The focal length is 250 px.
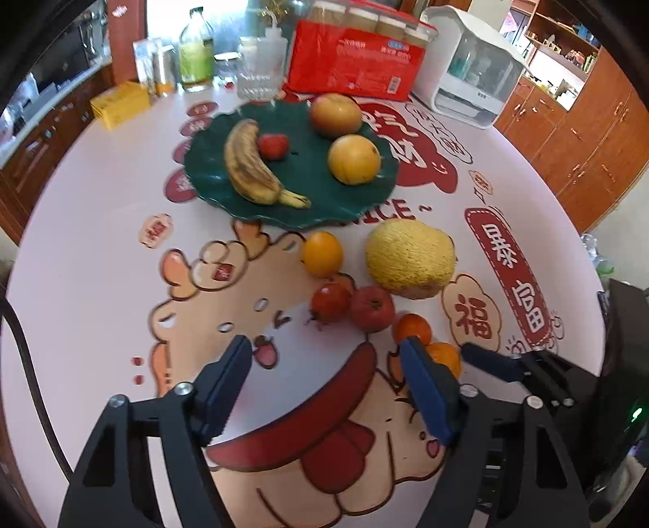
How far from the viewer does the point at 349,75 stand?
35.5 centimetres

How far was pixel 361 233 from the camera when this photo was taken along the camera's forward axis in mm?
235

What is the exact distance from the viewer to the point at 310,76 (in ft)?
1.123

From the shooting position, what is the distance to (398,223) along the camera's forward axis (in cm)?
16.8

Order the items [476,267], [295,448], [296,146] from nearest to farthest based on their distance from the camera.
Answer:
[295,448] < [476,267] < [296,146]

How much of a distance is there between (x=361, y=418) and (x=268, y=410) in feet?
0.217

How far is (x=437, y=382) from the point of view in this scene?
0.254 ft

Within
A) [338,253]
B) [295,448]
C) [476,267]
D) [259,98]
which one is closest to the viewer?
[295,448]

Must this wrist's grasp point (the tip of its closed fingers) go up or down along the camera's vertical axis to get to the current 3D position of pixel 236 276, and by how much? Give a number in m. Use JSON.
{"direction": "up", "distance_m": 0.034}

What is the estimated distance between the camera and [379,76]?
0.371 meters

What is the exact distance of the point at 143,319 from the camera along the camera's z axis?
15.9 centimetres

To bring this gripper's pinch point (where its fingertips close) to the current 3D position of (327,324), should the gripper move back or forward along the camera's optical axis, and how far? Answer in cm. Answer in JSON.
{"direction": "forward", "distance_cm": 5.6}

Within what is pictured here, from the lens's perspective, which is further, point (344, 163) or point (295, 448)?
point (344, 163)

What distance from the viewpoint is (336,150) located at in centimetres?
22.6

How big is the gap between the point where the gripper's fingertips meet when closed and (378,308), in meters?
0.057

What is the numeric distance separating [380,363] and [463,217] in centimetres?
22.4

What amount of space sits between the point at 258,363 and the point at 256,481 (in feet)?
0.290

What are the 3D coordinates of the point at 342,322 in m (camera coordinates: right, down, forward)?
(0.015, 0.036, 0.190)

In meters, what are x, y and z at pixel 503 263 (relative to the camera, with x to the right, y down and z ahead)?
(0.232, -0.016, 0.260)

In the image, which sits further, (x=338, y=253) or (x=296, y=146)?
(x=296, y=146)

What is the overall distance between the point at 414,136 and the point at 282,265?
1.130ft

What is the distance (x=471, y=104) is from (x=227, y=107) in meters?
0.559

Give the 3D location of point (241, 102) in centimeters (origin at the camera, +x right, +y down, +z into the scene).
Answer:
(-14.0, -29.5, 33.6)

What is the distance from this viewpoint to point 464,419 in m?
0.061

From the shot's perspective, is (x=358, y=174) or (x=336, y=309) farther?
(x=358, y=174)

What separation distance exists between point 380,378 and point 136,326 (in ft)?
0.641

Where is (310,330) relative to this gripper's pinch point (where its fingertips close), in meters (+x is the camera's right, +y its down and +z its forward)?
(-0.009, 0.006, 0.052)
